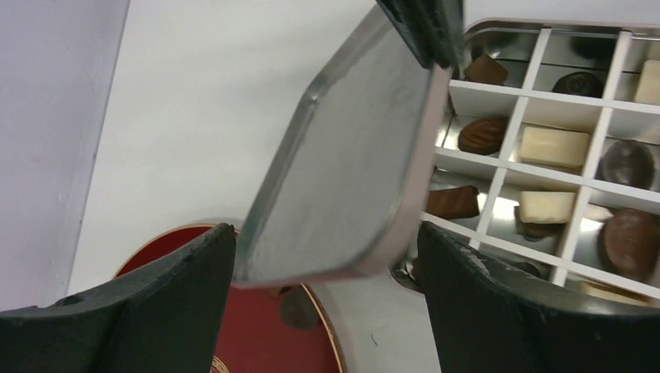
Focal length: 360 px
The distance from the camera to the spot at (9, 205) is 41 centimeters.
Looking through the camera, the spot at (373, 130) is about 15 centimeters away.
Going straight from the spot at (215, 242) to the spot at (200, 208) covers 27 centimeters.
Of the spot at (330, 331) and the spot at (200, 208), the one in front from the camera's view is the spot at (330, 331).
The spot at (588, 174) has a depth from the camera of 19 centimeters.
From the spot at (9, 205) to the spot at (588, 174) it is 55 centimeters.
